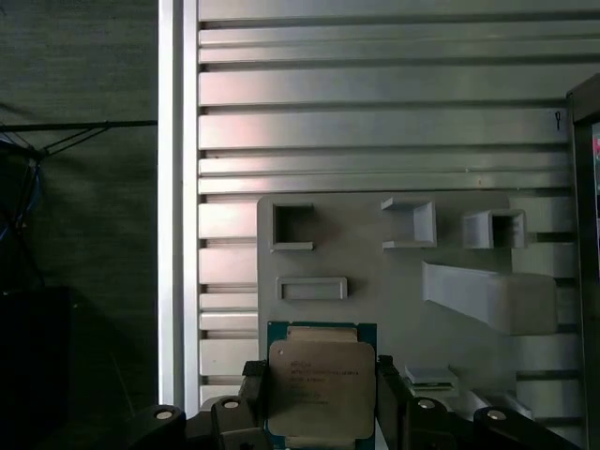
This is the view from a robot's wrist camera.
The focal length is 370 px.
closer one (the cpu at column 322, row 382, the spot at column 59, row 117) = cpu at column 322, row 382
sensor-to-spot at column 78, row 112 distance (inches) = 48.4
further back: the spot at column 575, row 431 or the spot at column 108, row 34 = spot at column 108, row 34
